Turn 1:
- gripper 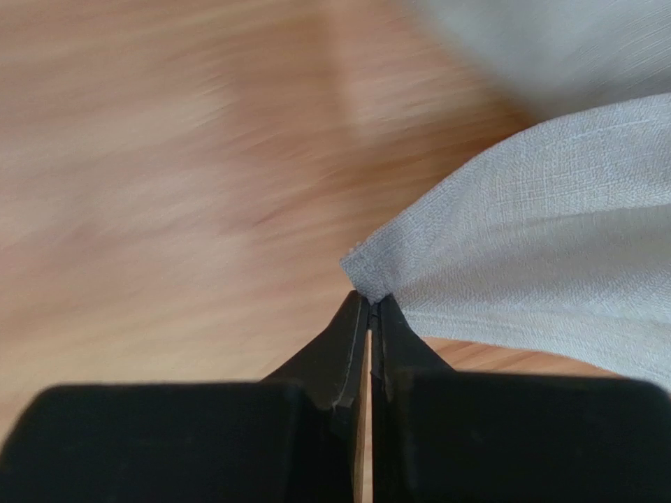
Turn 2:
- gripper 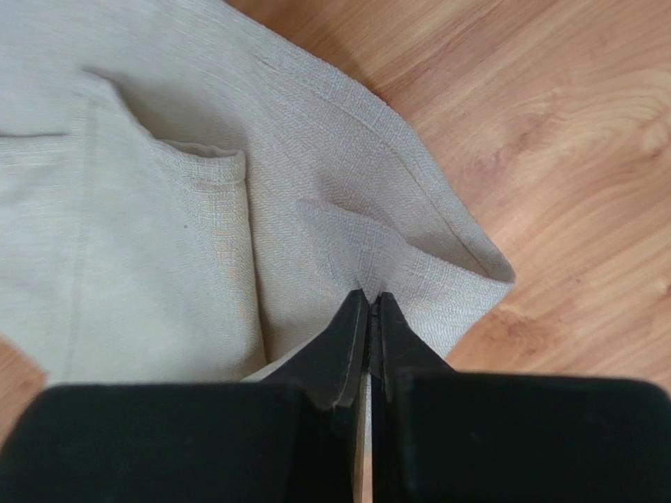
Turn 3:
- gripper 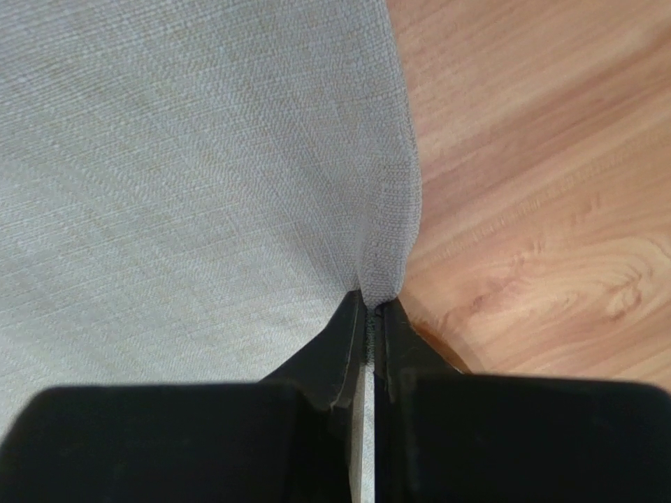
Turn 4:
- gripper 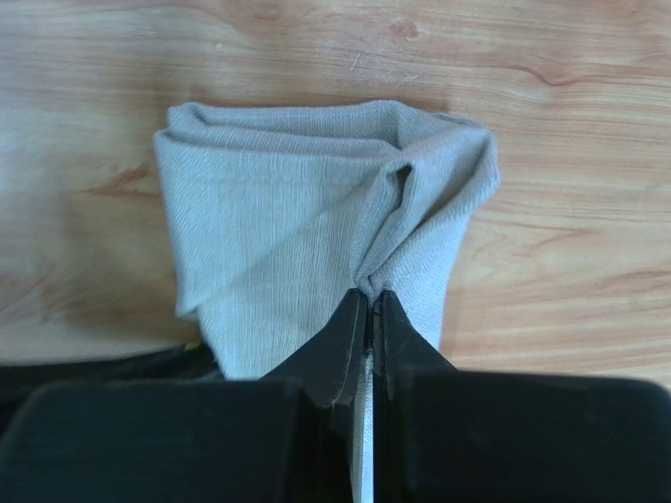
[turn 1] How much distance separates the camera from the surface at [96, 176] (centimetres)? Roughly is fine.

16 centimetres.

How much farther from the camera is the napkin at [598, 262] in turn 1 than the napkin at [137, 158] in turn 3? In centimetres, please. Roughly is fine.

3 centimetres.

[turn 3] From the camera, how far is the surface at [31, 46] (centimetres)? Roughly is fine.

12 centimetres.

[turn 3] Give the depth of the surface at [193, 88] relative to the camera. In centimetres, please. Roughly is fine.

12 centimetres.

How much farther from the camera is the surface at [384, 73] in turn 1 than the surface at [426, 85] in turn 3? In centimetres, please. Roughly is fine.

3 centimetres.

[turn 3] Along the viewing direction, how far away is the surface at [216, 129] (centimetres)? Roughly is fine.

13 centimetres.

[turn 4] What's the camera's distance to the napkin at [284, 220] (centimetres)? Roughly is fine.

17 centimetres.

